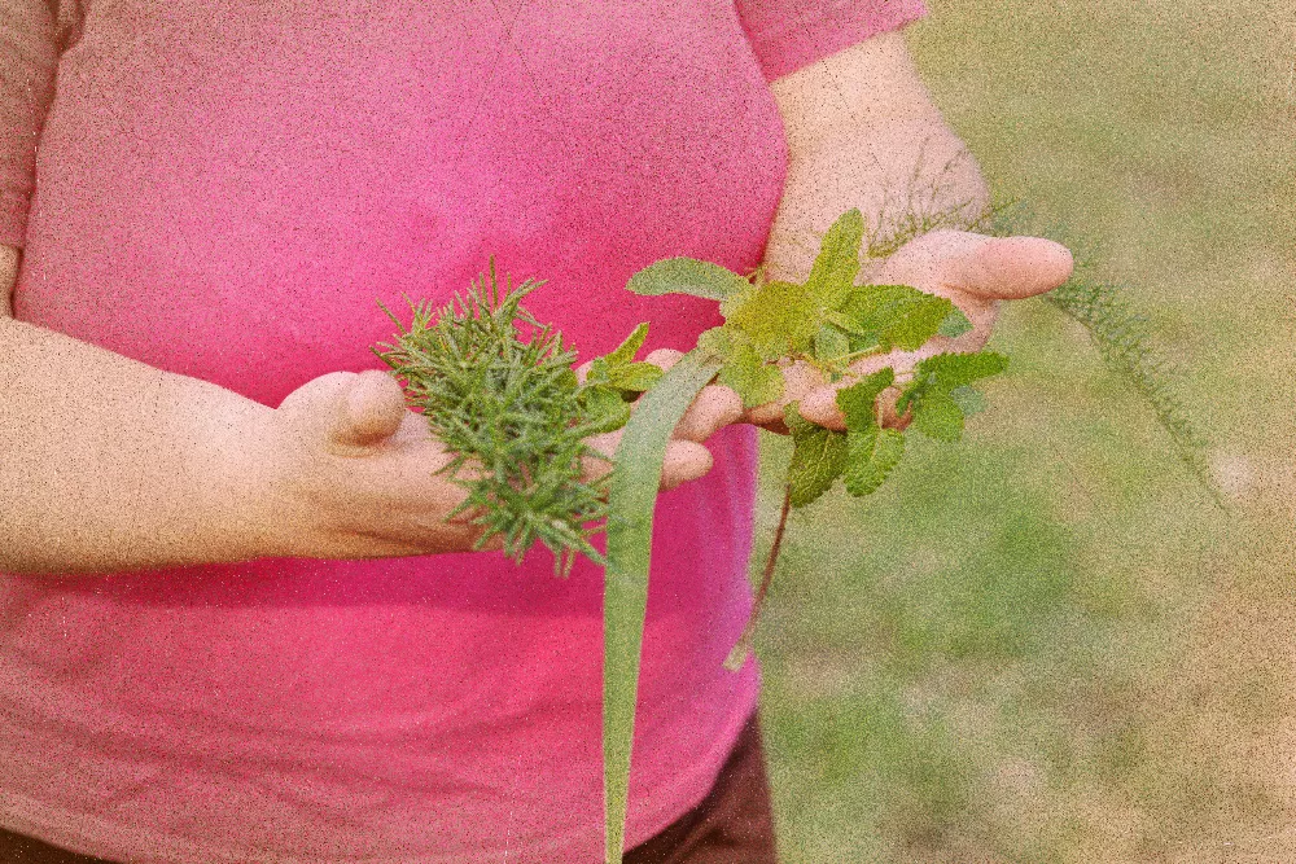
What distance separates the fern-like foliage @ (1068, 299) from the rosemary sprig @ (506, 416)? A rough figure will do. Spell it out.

eleven inches

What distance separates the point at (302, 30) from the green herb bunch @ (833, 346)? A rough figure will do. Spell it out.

nine inches

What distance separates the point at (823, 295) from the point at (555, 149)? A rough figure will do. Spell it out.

five inches

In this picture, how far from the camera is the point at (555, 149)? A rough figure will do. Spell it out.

thirty inches

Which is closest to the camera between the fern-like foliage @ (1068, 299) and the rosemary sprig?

the rosemary sprig

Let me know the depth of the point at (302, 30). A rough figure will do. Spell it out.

twenty-nine inches

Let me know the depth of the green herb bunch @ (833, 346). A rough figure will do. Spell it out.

twenty-nine inches

